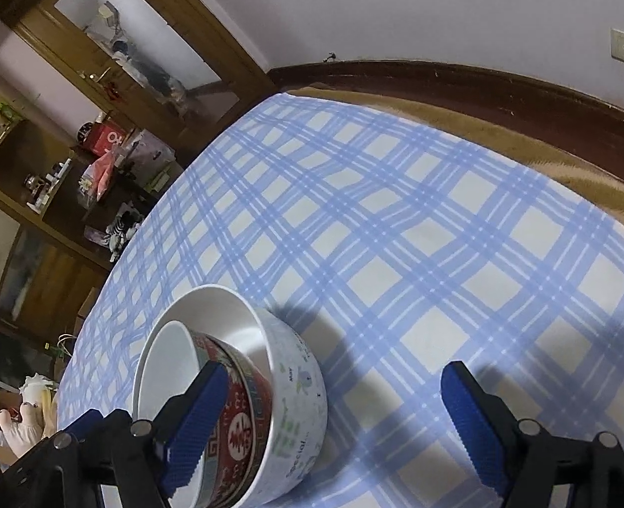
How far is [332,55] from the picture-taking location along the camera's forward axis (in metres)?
1.339

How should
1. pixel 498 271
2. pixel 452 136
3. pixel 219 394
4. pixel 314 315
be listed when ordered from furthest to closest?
pixel 452 136 > pixel 314 315 > pixel 498 271 > pixel 219 394

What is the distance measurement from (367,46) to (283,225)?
124.1cm

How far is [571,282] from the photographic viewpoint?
0.130 m

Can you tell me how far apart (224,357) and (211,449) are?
0.160 ft

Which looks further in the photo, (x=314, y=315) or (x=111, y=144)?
(x=111, y=144)

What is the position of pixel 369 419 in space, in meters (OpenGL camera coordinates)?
(0.031, -0.092, -0.152)

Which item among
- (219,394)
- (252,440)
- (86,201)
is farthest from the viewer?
(86,201)

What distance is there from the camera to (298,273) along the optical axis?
0.236 m

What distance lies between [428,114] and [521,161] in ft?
0.390

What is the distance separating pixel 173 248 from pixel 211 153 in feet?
0.633

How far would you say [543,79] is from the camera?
60.6 centimetres

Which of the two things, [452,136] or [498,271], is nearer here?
[498,271]

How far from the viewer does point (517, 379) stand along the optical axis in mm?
120

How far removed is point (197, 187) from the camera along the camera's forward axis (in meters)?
0.439

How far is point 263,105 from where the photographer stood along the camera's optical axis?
523 mm

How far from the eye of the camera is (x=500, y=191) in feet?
0.603

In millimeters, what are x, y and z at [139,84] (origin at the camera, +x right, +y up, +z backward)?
(-1097, 1082, -1503)

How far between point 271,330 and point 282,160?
0.796ft

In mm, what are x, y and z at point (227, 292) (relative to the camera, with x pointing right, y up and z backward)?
(-49, -22, -174)

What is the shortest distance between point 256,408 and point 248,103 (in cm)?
221.6

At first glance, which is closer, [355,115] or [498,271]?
[498,271]

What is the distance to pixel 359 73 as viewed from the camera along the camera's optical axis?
130.3 centimetres
